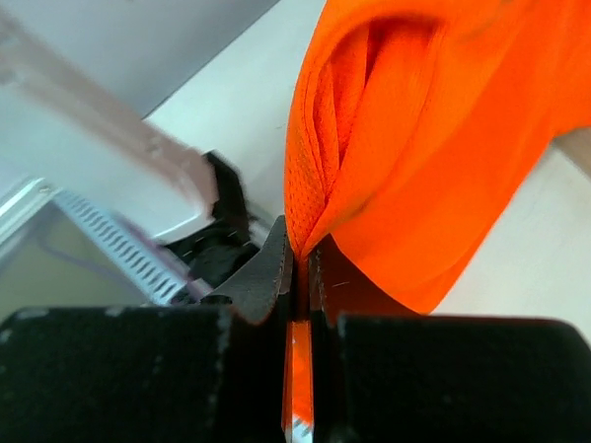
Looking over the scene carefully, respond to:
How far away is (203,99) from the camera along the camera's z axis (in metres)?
0.567

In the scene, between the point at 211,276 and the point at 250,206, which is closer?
the point at 211,276

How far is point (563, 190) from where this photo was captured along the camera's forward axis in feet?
1.381

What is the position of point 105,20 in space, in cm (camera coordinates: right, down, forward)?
(-23.9, -25.3, 47.3)

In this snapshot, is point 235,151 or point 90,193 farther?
point 235,151

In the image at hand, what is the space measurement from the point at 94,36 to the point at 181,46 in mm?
129

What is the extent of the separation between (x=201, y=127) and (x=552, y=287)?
1.553 feet

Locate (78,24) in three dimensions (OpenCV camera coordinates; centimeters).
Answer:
(-26.1, -23.8, 45.5)

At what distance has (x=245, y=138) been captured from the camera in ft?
1.727

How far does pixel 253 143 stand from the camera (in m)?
0.521

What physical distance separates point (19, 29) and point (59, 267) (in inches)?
15.21

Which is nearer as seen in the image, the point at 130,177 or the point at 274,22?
the point at 130,177

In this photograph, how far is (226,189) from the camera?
1.059 ft

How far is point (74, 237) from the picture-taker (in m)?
0.509

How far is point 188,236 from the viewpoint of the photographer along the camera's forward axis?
289 mm

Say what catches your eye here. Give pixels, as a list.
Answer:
- shorts [446, 128]

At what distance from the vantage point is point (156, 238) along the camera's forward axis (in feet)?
0.921

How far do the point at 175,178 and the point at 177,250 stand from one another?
0.065 meters
